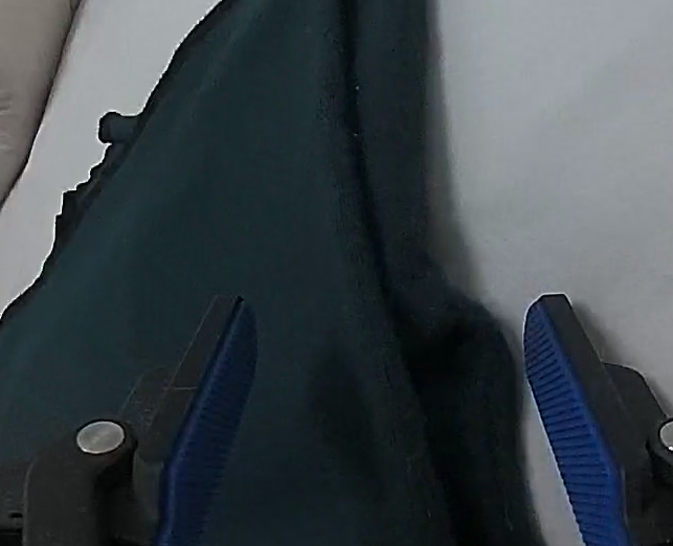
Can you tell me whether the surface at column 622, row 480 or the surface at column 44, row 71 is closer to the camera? the surface at column 622, row 480
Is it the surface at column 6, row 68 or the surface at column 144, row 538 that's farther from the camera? the surface at column 6, row 68
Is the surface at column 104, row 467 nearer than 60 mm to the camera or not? no
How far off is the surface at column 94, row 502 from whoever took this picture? ~77 mm
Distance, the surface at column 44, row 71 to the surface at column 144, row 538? ~816 mm
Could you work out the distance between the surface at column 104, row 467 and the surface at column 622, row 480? ~70 mm
